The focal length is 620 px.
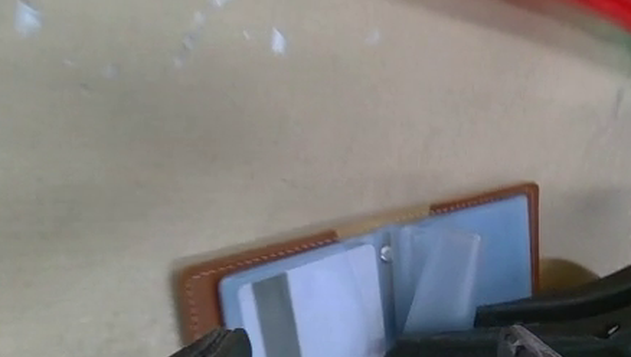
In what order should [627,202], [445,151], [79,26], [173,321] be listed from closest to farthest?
1. [79,26]
2. [173,321]
3. [445,151]
4. [627,202]

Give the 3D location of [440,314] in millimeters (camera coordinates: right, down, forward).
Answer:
(47, 51, 226)

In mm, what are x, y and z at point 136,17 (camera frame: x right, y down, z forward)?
(-50, -45, 188)

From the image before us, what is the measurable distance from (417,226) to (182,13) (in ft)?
0.356

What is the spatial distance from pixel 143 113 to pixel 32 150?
0.031m

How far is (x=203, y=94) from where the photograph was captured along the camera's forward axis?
0.655 feet

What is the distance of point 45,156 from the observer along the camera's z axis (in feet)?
0.592

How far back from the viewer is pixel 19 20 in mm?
175

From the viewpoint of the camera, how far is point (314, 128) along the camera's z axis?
219mm

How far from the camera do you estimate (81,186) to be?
186 millimetres

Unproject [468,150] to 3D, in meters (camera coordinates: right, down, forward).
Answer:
(0.064, -0.012, 0.255)

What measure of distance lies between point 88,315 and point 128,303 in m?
0.012

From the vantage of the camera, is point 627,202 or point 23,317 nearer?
point 23,317

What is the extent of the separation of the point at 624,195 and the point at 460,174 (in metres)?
0.120

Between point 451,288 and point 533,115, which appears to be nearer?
point 451,288

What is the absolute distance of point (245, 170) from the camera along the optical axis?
209 mm

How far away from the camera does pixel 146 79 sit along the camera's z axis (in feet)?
0.627

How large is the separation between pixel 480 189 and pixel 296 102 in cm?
9.4

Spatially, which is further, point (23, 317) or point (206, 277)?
point (206, 277)

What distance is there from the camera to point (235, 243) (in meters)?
0.210

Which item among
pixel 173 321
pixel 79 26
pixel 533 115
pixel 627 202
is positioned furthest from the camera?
pixel 627 202

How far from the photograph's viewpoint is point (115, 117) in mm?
188

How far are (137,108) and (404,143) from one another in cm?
9.8
